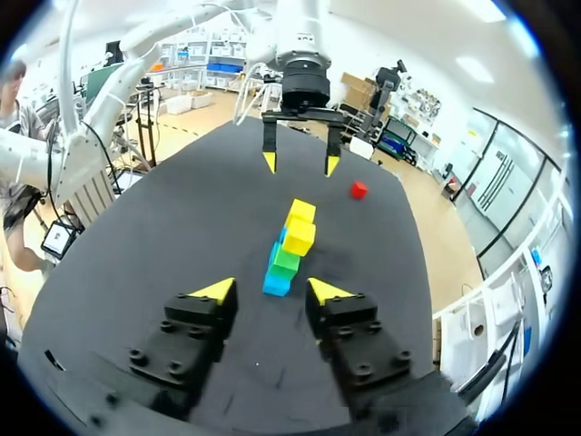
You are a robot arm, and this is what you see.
> Distance of the surface at x=435, y=202 from camera < 5 m? (yes/no)
yes
> Depth of the surface at x=201, y=304 from the viewer (m)?
0.075
> For the log: distance between the surface at x=264, y=255 and the surface at x=314, y=140 (m)?
0.512
